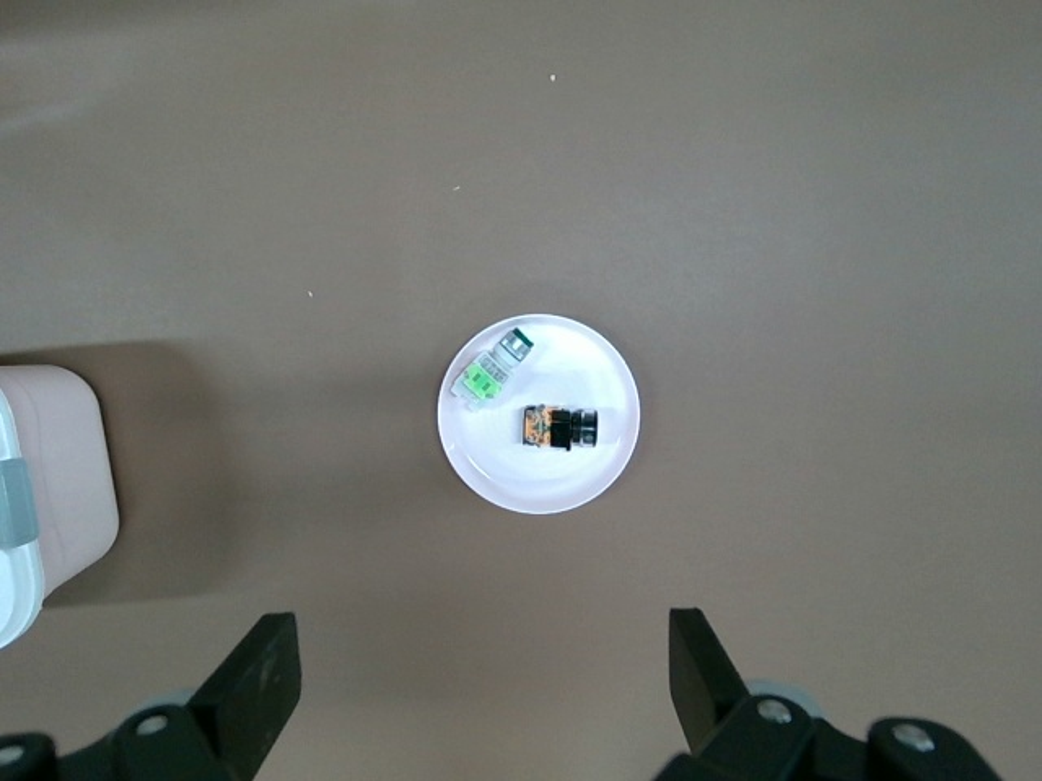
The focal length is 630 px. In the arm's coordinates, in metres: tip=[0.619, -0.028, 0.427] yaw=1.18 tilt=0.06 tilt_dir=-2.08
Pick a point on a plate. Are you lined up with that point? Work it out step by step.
Plate: pixel (573, 370)
Spot straight below the gripper: (536, 409)
Offset right in the picture: about 0.035 m
Offset up in the picture: about 0.034 m
Picture right, in the arm's axes = (cos(yaw), sin(yaw)) = (cos(1.18), sin(1.18)) = (0.381, 0.925)
Picture up, in the arm's axes = (-sin(yaw), cos(yaw)) = (-0.925, 0.381)
Move = offset right * picture right + offset up * picture up = 0.035 * (0.381, 0.925) + 0.034 * (-0.925, 0.381) = (-0.018, 0.045) m
Goal = tip + move = (0.619, -0.028) + (-0.018, 0.045) = (0.601, 0.017) m
Length of the move = sqrt((-0.018)^2 + 0.045^2) = 0.048 m
Lined up (within 0.02 m)? 0.048 >= 0.02, so no
